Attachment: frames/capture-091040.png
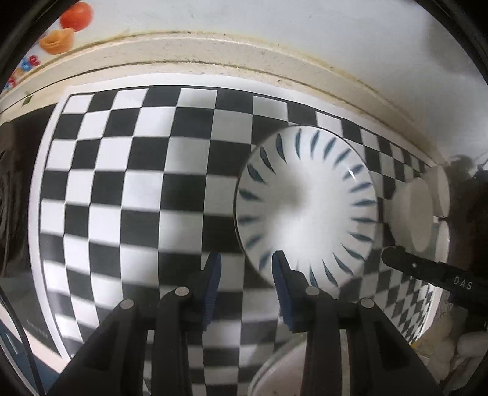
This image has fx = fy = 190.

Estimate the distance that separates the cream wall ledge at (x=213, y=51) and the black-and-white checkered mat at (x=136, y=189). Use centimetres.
18.0 cm.
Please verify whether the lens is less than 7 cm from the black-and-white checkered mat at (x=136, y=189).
No.
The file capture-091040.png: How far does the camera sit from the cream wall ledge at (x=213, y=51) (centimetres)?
16.4 cm.
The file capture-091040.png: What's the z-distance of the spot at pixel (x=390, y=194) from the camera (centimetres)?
22.1 cm.
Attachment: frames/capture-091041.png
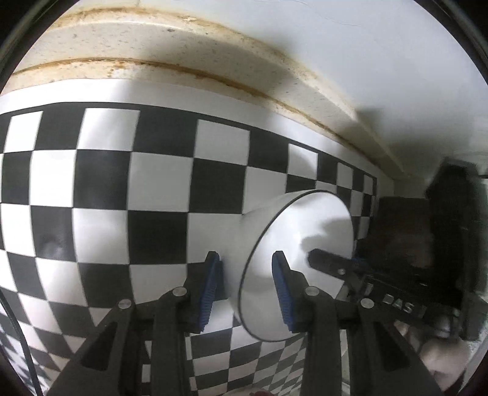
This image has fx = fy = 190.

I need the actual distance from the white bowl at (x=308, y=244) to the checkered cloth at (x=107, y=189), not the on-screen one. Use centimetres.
16.8 cm.
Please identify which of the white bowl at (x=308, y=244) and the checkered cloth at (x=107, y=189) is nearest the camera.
The checkered cloth.
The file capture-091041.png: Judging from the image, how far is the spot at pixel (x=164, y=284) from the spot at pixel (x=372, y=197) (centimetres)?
32.8 cm.
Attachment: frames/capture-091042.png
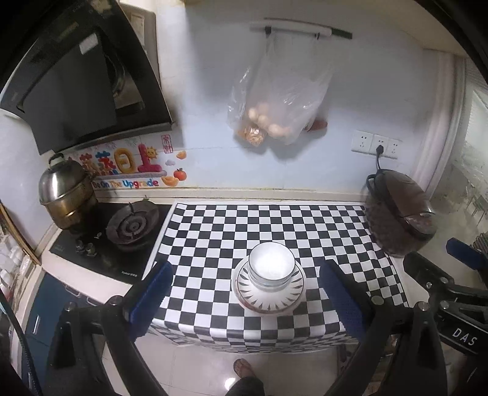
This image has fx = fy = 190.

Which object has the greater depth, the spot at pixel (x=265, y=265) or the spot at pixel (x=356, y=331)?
The spot at pixel (x=265, y=265).
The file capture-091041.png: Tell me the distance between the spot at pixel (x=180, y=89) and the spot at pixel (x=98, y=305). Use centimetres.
17.4 cm.
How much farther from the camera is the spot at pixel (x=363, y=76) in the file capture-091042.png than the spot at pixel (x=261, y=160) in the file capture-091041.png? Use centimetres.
24.9 cm.
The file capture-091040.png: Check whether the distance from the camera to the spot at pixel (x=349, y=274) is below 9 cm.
No.
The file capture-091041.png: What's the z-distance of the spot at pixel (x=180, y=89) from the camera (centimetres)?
10.9 cm.
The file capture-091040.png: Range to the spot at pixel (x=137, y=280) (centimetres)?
14.6 cm.
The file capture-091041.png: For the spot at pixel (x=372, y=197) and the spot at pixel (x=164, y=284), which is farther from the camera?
The spot at pixel (x=372, y=197).
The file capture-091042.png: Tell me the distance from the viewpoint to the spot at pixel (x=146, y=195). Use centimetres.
79.6 cm.
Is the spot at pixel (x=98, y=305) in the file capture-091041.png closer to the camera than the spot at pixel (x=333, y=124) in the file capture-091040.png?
Yes.
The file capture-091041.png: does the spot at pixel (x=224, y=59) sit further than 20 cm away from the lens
No.
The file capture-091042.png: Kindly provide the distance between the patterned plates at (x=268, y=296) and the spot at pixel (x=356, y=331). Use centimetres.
39.5 cm.
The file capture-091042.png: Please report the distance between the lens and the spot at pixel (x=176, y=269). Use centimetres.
51.0 cm.
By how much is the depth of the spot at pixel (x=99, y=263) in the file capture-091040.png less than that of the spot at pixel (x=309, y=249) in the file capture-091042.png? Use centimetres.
41.9 cm.
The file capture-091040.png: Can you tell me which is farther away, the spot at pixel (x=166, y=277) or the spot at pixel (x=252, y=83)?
The spot at pixel (x=252, y=83).
